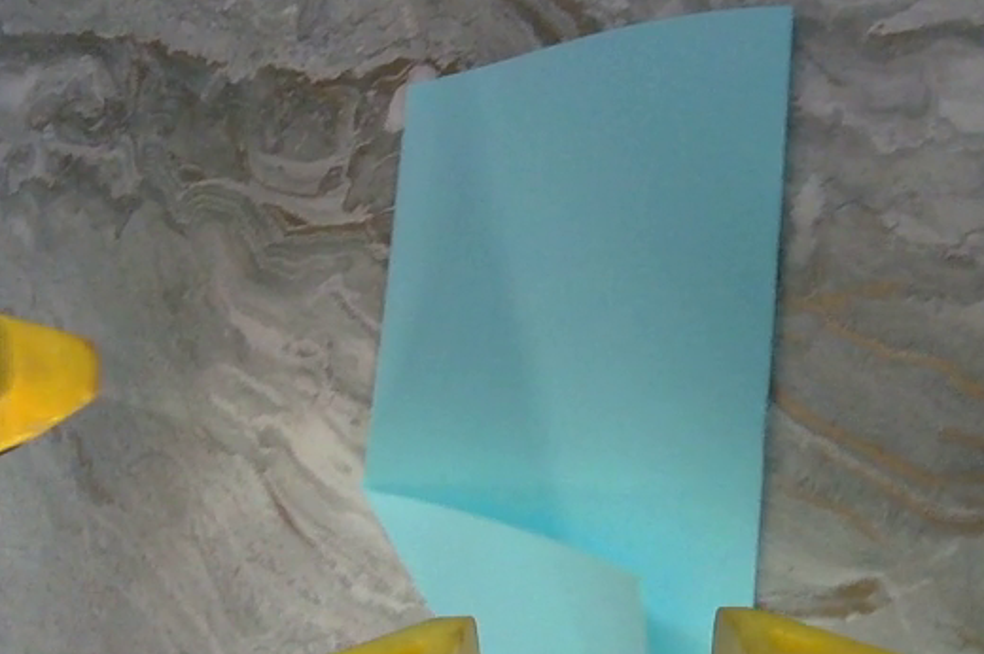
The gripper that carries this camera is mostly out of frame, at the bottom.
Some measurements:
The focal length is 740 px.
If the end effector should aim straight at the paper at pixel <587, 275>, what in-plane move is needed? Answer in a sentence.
Move 0.001 m to the left and 0.023 m up to align with the paper at pixel <587, 275>.
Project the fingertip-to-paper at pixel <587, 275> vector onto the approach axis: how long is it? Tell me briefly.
That'd be 0.082 m.
